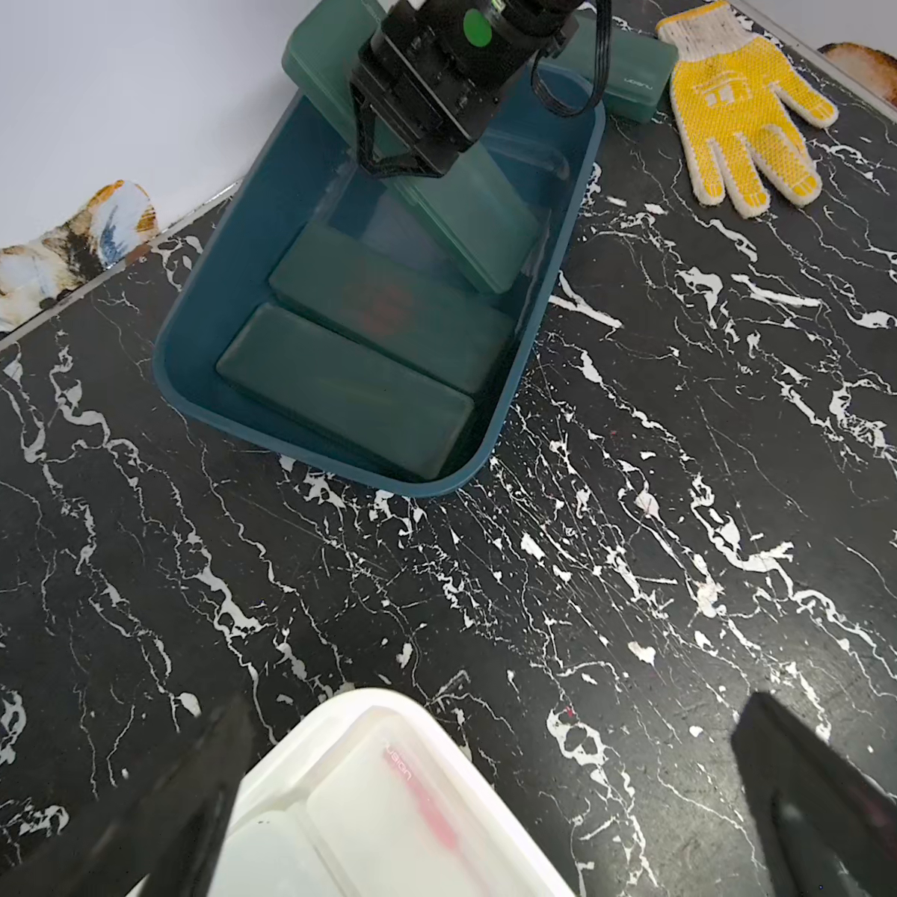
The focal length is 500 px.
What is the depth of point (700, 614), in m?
0.351
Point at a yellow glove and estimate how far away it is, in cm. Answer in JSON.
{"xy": [735, 82], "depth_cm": 48.2}
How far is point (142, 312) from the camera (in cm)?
43.8
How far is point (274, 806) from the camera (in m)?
0.289
